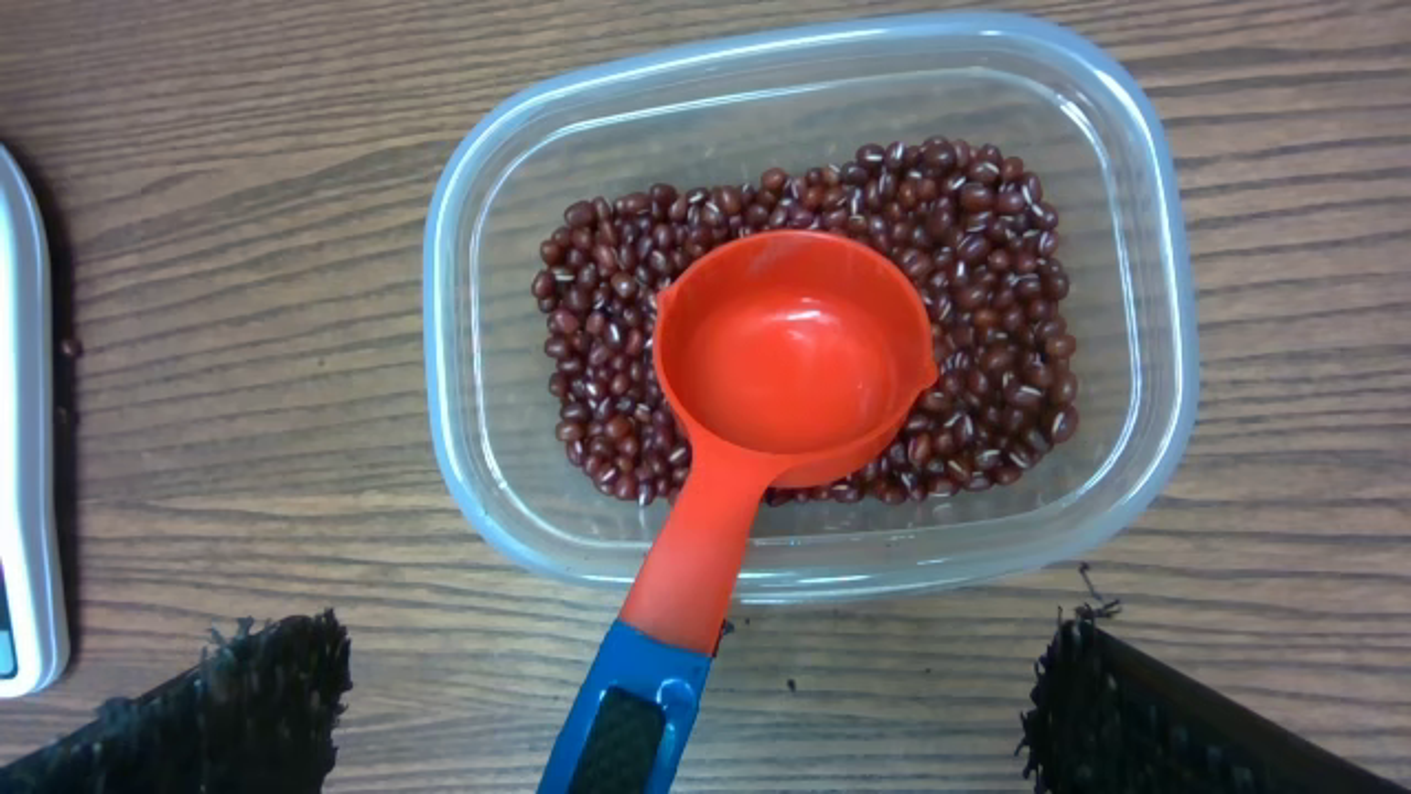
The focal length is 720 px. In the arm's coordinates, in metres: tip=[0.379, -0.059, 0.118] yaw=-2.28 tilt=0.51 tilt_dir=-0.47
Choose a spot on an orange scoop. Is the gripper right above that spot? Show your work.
Orange scoop: at (790, 342)
Spot straight below the gripper: (730, 589)
Offset right in the image ≈ 0.011 m
Offset up in the image ≈ 0.054 m
Image right, in the arm's axes = (cos(yaw), sin(yaw)) = (cos(-2.28), sin(-2.28)) = (-0.651, -0.759)
Image up, in the arm's axes = (-sin(yaw), cos(yaw)) = (0.759, -0.651)
Move = offset right × image right + offset up × image up = 0.011 × (-0.651, -0.759) + 0.054 × (0.759, -0.651) = (0.034, -0.044) m
Target = tip + move = (0.379, -0.059) + (0.034, -0.044) = (0.413, -0.103) m
Length of the move = √(0.034² + (-0.044)²) = 0.056 m
Lined up (within 0.02 m)? 0.056 ≥ 0.02, so no
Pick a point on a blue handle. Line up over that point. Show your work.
Blue handle: at (644, 684)
Spot straight below the gripper: (730, 589)
Offset right in the image ≈ -0.015 m
Offset up in the image ≈ -0.017 m
Image right, in the arm's axes = (cos(yaw), sin(yaw)) = (cos(-2.28), sin(-2.28)) = (-0.651, -0.759)
Image up, in the arm's axes = (-sin(yaw), cos(yaw)) = (0.759, -0.651)
Move = offset right × image right + offset up × image up = -0.015 × (-0.651, -0.759) + (-0.017) × (0.759, -0.651) = (-0.003, 0.022) m
Target = tip + move = (0.379, -0.059) + (-0.003, 0.022) = (0.376, -0.037) m
Length of the move = √((-0.003)² + 0.022²) = 0.022 m
Lined up already (within 0.02 m)? 0.022 ≥ 0.02, so no
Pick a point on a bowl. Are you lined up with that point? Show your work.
Bowl: at (693, 113)
Spot straight below the gripper: (730, 589)
Offset right in the image ≈ -0.010 m
Offset up in the image ≈ 0.104 m
Image right, in the arm's axes = (cos(yaw), sin(yaw)) = (cos(-2.28), sin(-2.28)) = (-0.651, -0.759)
Image up, in the arm's axes = (-sin(yaw), cos(yaw)) = (0.759, -0.651)
Move = offset right × image right + offset up × image up = -0.010 × (-0.651, -0.759) + 0.104 × (0.759, -0.651) = (0.085, -0.060) m
Target = tip + move = (0.379, -0.059) + (0.085, -0.060) = (0.464, -0.119) m
Length of the move = √(0.085² + (-0.060)²) = 0.104 m
Lined up (within 0.02 m)? 0.104 ≥ 0.02, so no
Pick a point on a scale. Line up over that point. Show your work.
Scale: at (31, 587)
Spot straight below the gripper: (730, 589)
Offset right in the image ≈ -0.243 m
Offset up in the image ≈ -0.022 m
Image right, in the arm's axes = (cos(yaw), sin(yaw)) = (cos(-2.28), sin(-2.28)) = (-0.651, -0.759)
Image up, in the arm's axes = (-sin(yaw), cos(yaw)) = (0.759, -0.651)
Move = offset right × image right + offset up × image up = -0.243 × (-0.651, -0.759) + (-0.022) × (0.759, -0.651) = (0.141, 0.199) m
Target = tip + move = (0.379, -0.059) + (0.141, 0.199) = (0.520, 0.140) m
Length of the move = √(0.141² + 0.199²) = 0.244 m
Lined up already (within 0.02 m)? 0.244 ≥ 0.02, so no
